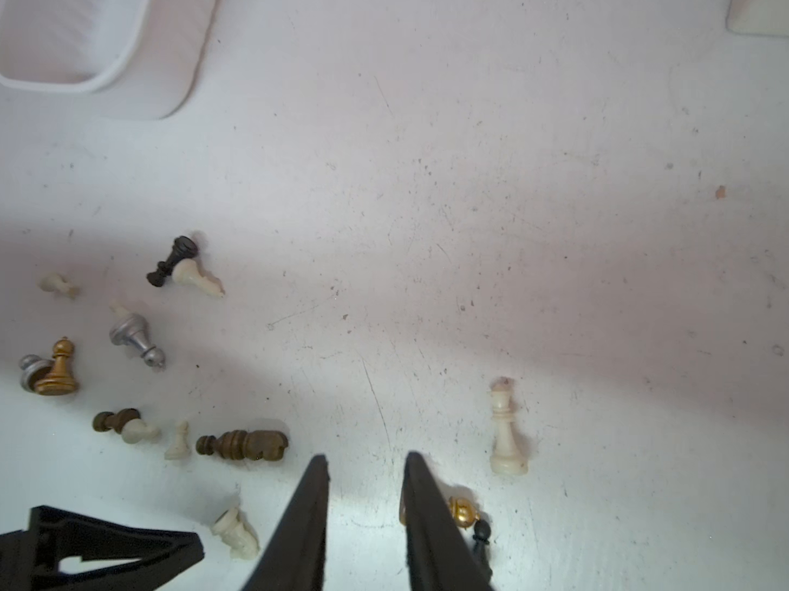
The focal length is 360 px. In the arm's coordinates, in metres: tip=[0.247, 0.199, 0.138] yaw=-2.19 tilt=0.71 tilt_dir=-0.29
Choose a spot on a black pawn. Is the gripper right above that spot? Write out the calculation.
Black pawn: at (481, 531)
Spot straight below the gripper: (428, 401)
Gap right in the image ≈ 0.028 m
Gap up in the image ≈ -0.060 m
Image right, in the arm's axes = (cos(yaw), sin(yaw)) = (cos(-2.19), sin(-2.19)) = (-0.580, -0.814)
Image up, in the arm's axes = (-sin(yaw), cos(yaw)) = (0.814, -0.580)
Move = gap right × image right + gap up × image up = 0.028 × (-0.580, -0.814) + (-0.060) × (0.814, -0.580) = (-0.065, 0.012) m
Target = tip + move = (0.247, 0.199) + (-0.065, 0.012) = (0.182, 0.211) m
Length of the move = √((-0.065)² + 0.012²) = 0.066 m
Lined up (within 0.02 m)? 0.066 ≥ 0.02, so no
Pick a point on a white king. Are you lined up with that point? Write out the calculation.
White king: at (505, 431)
Spot straight below the gripper: (428, 401)
Gap right in the image ≈ 0.042 m
Gap up in the image ≈ -0.011 m
Image right, in the arm's axes = (cos(yaw), sin(yaw)) = (cos(-2.19), sin(-2.19)) = (-0.580, -0.814)
Image up, in the arm's axes = (-sin(yaw), cos(yaw)) = (0.814, -0.580)
Move = gap right × image right + gap up × image up = 0.042 × (-0.580, -0.814) + (-0.011) × (0.814, -0.580) = (-0.033, -0.028) m
Target = tip + move = (0.247, 0.199) + (-0.033, -0.028) = (0.214, 0.171) m
Length of the move = √((-0.033)² + (-0.028)²) = 0.043 m
Lined up (within 0.02 m)? 0.043 ≥ 0.02, so no
